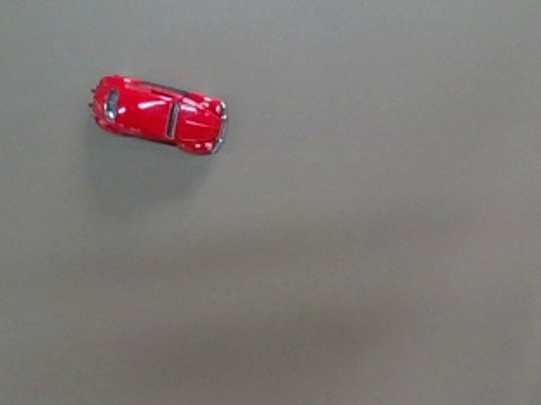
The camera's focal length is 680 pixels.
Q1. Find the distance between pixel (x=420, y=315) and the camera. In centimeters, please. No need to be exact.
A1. 61cm

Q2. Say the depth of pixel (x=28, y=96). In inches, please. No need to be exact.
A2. 22in

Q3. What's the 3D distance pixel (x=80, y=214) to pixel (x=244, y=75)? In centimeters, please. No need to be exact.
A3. 19cm

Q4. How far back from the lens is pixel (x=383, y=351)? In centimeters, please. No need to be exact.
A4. 61cm

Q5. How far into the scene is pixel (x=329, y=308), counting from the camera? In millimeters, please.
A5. 606mm

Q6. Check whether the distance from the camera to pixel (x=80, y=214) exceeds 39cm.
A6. yes

